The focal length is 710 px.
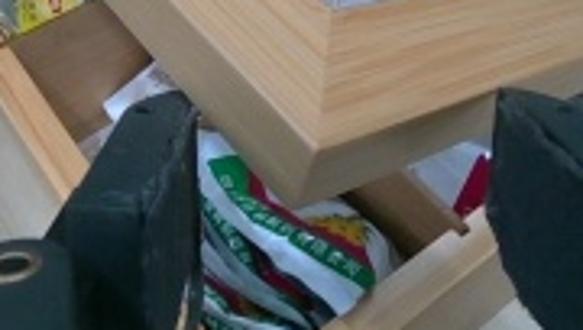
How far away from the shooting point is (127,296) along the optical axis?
0.233ft

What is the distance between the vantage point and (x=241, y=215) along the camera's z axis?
0.624 ft

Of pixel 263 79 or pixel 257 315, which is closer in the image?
pixel 263 79

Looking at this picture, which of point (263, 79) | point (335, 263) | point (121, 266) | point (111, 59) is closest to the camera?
point (121, 266)

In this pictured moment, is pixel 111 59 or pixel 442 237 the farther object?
pixel 111 59

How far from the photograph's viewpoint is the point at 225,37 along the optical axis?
0.311 feet

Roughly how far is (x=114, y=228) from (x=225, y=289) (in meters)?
0.118

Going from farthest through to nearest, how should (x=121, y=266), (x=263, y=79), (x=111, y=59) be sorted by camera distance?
(x=111, y=59) → (x=263, y=79) → (x=121, y=266)

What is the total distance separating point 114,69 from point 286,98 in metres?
0.190

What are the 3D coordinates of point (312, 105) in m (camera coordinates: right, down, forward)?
(0.003, -0.008, 0.090)

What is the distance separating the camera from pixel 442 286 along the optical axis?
0.177 metres

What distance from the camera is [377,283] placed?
6.96 inches

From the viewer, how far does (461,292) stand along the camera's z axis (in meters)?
0.190

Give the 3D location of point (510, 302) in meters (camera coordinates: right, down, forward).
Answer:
(0.076, 0.048, 0.253)

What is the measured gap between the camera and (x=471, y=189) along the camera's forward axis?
0.685 ft

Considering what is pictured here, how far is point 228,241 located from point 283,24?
0.097 meters

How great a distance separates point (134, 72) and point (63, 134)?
0.071 meters

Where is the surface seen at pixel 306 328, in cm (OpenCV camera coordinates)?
(0.3, 3.8, 17.2)

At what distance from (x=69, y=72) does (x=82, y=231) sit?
0.647 ft

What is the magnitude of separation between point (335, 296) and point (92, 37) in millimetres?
137

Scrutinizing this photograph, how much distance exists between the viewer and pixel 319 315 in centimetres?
17.3

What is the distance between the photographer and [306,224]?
19.1cm
